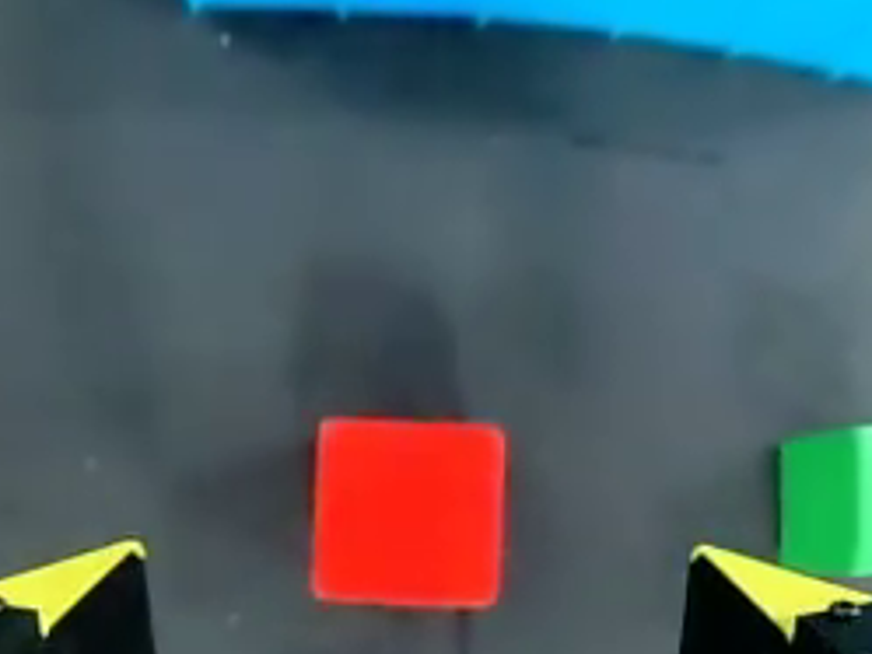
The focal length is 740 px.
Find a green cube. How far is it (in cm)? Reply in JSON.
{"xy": [870, 512], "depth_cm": 11.9}
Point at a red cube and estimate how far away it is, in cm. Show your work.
Location: (404, 487)
Edge pixels: (318, 510), (503, 517)
Apparent span = √((503 − 318)² + (517 − 510)²) = 185 px
True span ≈ 2.9 cm
Distance = focal length × true span / apparent span = 740 × 2.9 / 185 = 11.6 cm
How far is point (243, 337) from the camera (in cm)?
14.7
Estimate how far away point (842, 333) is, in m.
0.160
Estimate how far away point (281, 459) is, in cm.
14.1
